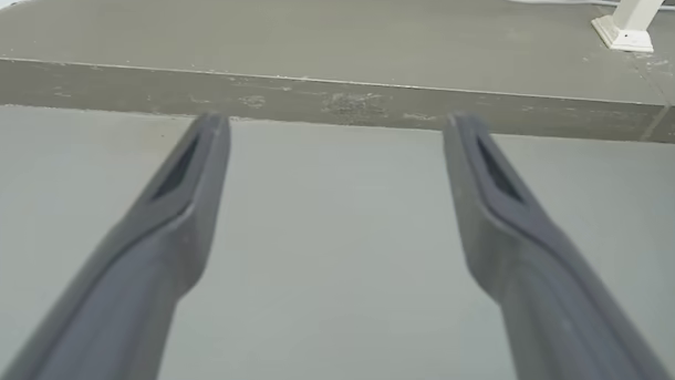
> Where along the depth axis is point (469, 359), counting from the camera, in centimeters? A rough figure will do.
55 cm
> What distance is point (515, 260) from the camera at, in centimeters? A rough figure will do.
8 cm
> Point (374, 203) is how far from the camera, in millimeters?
643 mm
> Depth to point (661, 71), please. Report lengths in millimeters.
774 mm
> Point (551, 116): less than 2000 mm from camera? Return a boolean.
true
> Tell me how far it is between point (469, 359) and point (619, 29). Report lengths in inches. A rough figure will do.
22 in
